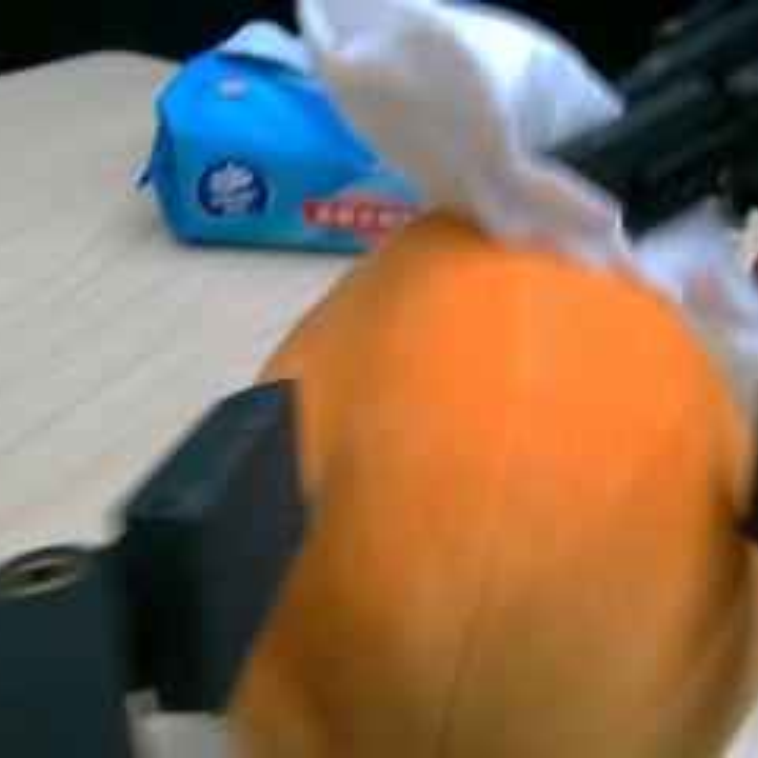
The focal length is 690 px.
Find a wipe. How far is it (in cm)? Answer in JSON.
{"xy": [465, 90], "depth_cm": 11.7}
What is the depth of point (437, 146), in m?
0.127
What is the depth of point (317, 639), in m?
0.087
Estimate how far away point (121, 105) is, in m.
0.472
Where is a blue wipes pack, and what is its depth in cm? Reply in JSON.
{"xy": [270, 181], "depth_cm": 31.3}
